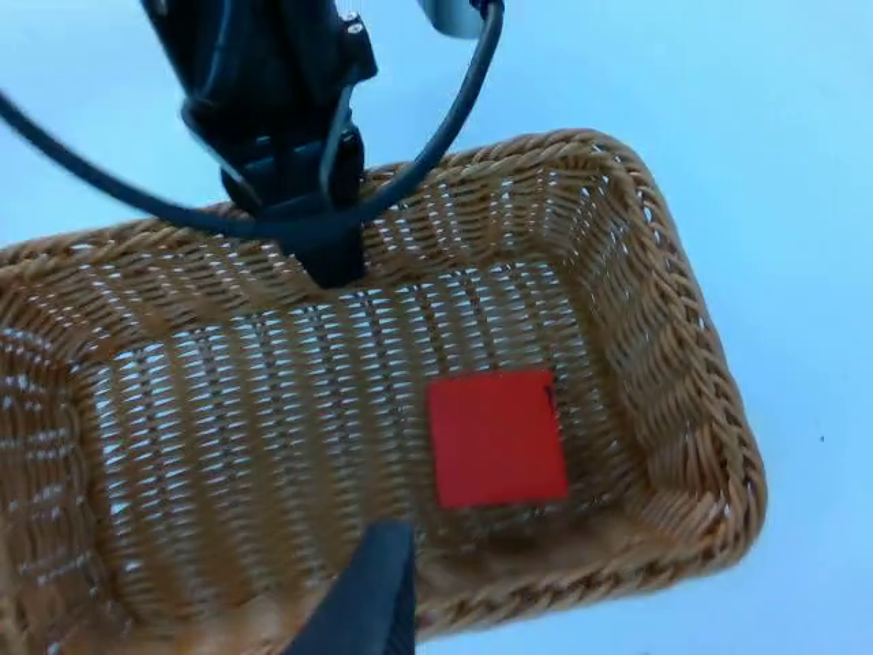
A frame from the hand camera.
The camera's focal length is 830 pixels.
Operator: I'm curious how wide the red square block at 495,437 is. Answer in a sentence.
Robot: The width of the red square block at 495,437 is 6.5 centimeters.
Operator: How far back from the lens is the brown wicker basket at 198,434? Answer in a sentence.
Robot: The camera is separated from the brown wicker basket at 198,434 by 46.9 centimeters.
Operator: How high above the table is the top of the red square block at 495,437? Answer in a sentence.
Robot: Measured up from the table, the highest point of the red square block at 495,437 is at 6.6 centimeters.
